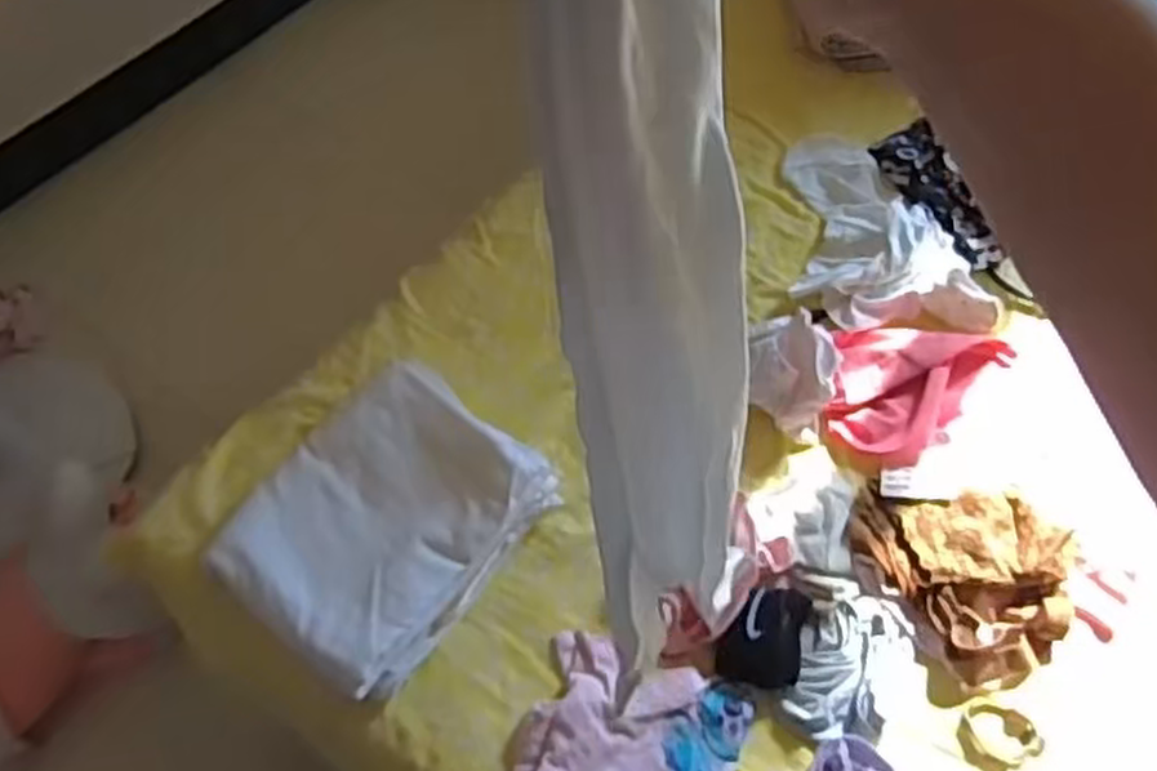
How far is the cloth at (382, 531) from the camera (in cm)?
96.4
